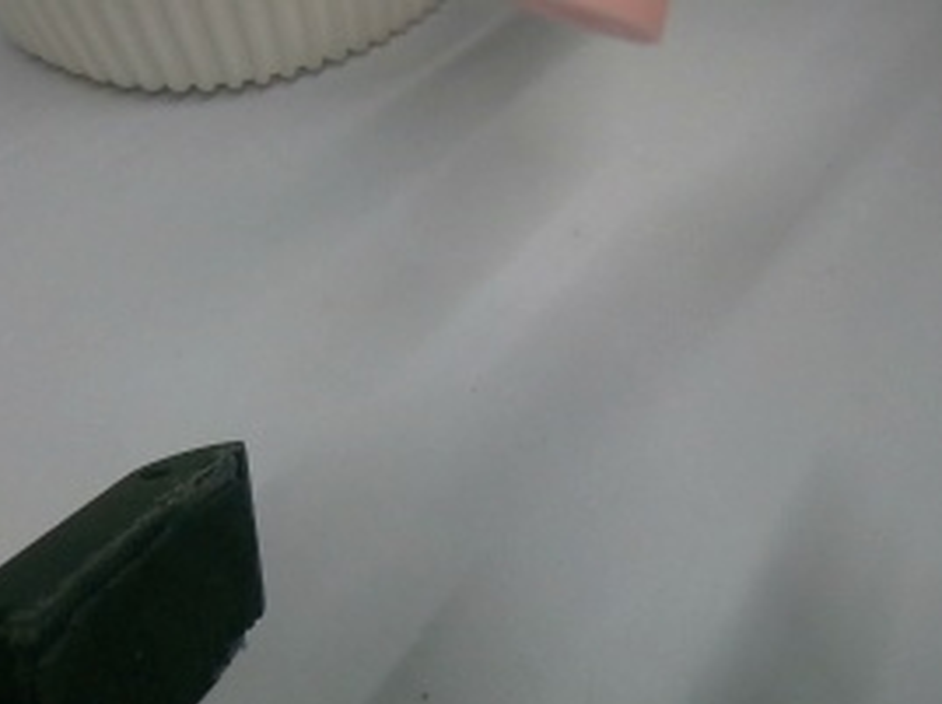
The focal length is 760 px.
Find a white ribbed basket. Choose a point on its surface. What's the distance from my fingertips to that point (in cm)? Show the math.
Where the fingertips would meet: at (625, 471), depth ≈ 11.4 cm
White ribbed basket: at (148, 43), depth ≈ 18.7 cm
Ahead = object depth − fingertip depth = 18.7 − 11.4 = 7.3 cm
Right of the fingertips ≈ -11.1 cm
Down from the fingertips ≈ -10.1 cm
Total distance = √(ahead² + right² + down²) = √(7.3² + (-11.1)² + (-10.1)²) = 16.7 cm
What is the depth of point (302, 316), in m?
0.165
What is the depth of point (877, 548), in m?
0.142
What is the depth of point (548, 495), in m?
0.144
